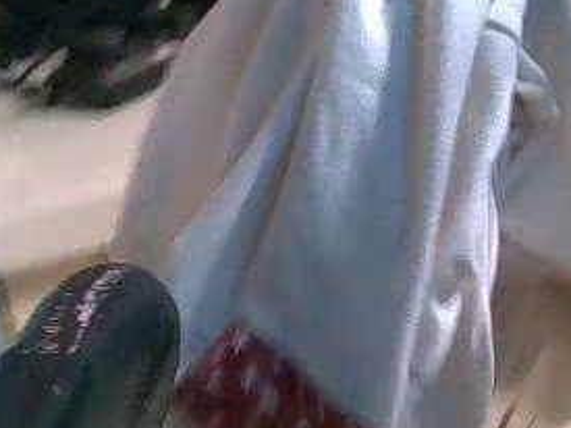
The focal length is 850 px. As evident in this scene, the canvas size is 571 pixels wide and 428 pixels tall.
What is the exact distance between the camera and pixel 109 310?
8.6 centimetres

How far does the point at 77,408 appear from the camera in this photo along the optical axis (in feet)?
0.231

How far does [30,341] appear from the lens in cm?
7.9

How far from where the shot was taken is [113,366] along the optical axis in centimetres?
7.8
